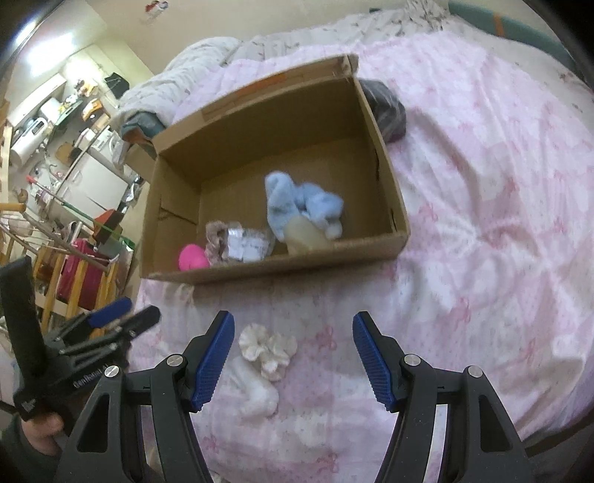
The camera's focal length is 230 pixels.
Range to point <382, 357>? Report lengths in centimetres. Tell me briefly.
Around 7.6 centimeters.
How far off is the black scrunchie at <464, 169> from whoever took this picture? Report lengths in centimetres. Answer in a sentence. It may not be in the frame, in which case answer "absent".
absent
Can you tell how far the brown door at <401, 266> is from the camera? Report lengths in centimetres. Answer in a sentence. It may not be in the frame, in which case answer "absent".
absent
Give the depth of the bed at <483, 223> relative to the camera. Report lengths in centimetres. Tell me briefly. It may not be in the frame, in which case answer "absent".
About 19.1 centimeters from the camera.
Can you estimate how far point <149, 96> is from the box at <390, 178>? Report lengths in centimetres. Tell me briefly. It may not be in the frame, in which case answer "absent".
Close to 69.0 centimeters.
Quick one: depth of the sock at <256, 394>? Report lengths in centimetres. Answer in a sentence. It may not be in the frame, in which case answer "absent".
Its depth is about 18.1 centimeters.
